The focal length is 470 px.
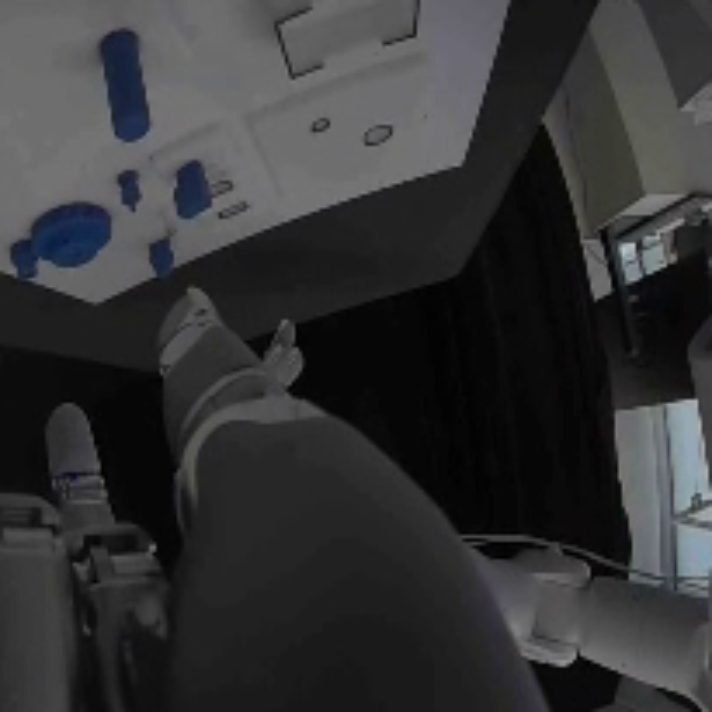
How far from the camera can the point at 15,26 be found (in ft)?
0.446

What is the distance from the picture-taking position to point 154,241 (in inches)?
14.95

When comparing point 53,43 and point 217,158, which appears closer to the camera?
point 53,43

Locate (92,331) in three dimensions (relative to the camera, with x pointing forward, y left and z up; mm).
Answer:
(518, 320, 35)

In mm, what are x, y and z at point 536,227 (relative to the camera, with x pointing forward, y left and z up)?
(1567, -608, 349)

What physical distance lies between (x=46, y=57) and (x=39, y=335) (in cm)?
39.4

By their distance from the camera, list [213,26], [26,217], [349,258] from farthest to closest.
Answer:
[349,258]
[26,217]
[213,26]

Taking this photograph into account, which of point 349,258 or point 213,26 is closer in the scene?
point 213,26

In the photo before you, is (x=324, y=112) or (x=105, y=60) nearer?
(x=105, y=60)

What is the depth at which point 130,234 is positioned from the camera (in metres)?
0.351

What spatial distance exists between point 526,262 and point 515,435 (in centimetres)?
44.5

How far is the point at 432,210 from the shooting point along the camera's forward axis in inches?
20.32

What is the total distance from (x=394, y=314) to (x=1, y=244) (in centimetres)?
130.3

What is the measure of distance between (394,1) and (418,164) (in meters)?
0.201

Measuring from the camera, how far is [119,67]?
0.167 metres

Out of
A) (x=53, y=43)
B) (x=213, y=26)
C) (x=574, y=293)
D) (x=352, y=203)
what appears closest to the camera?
(x=53, y=43)

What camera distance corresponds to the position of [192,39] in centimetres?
20.6

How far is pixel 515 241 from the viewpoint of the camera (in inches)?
61.91

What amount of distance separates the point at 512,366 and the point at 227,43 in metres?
1.455

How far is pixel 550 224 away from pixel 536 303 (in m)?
0.220

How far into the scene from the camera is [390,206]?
0.479 metres

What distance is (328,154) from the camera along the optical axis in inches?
13.34

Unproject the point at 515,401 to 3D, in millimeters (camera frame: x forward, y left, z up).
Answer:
(1540, -524, -99)
